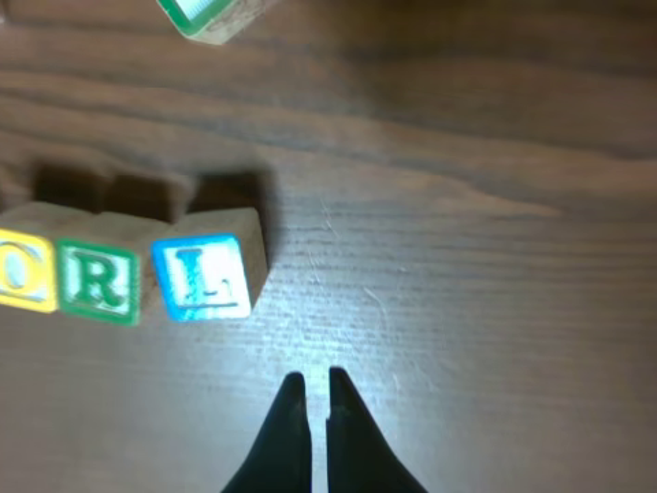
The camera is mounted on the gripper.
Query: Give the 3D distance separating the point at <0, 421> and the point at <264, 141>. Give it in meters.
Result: The distance is about 0.203 meters.
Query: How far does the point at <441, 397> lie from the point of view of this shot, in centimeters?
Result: It's roughly 19.2 centimeters from the lens.
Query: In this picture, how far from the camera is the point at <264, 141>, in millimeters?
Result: 159 millimeters from the camera.
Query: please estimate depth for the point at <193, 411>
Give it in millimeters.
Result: Roughly 206 millimeters.
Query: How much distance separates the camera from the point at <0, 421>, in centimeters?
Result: Its depth is about 21.9 centimeters.
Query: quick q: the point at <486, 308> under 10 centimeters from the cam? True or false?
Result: false
